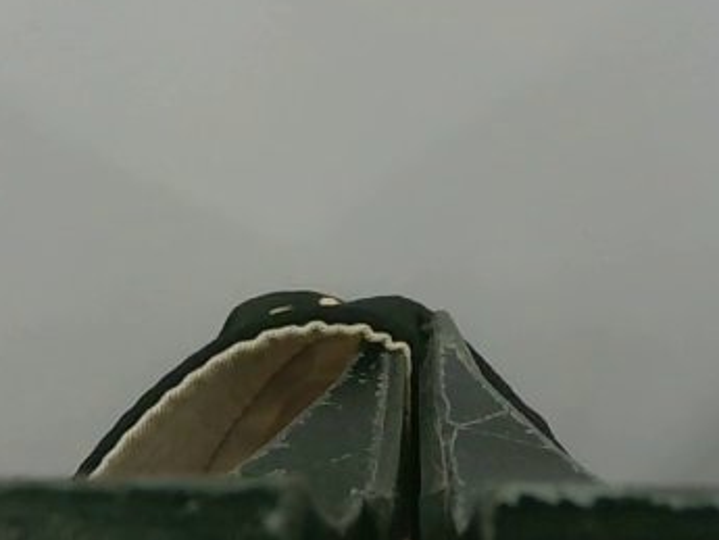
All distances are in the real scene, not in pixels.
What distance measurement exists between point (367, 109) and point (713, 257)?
197 millimetres

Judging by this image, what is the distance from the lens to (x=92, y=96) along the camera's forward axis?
42.4 cm

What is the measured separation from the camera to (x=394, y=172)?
41.7 centimetres

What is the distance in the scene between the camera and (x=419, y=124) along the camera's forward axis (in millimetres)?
405

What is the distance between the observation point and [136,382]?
49.6 centimetres

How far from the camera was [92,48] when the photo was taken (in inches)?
16.28

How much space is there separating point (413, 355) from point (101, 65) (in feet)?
1.138

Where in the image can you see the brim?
(269, 357)

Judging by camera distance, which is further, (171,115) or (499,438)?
(171,115)

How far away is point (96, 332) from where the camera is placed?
0.484 m

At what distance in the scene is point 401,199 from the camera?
423 mm

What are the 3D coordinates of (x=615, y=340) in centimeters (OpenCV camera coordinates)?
(14.2, 3.9, 44.2)

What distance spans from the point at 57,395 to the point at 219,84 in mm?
225

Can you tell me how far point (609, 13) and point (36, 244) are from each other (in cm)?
32.8

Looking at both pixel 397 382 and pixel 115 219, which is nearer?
pixel 397 382

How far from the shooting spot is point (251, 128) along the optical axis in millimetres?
418

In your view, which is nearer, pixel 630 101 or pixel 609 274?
pixel 630 101

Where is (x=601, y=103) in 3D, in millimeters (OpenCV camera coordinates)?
(119, -82, 388)
